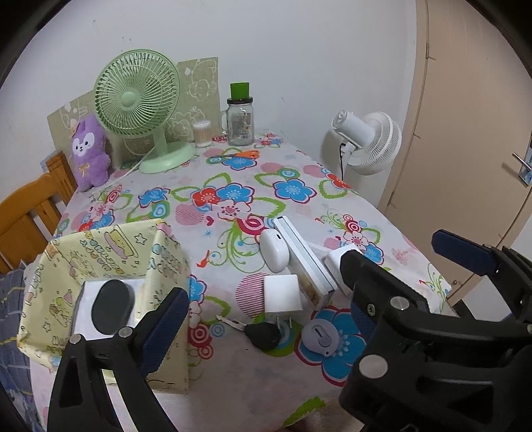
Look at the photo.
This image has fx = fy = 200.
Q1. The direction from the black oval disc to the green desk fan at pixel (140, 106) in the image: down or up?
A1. Up.

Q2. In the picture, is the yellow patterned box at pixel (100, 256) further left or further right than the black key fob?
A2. Left.

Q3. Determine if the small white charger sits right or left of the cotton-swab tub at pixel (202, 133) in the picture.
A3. Right.

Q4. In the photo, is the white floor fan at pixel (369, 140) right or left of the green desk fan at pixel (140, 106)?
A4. Right.

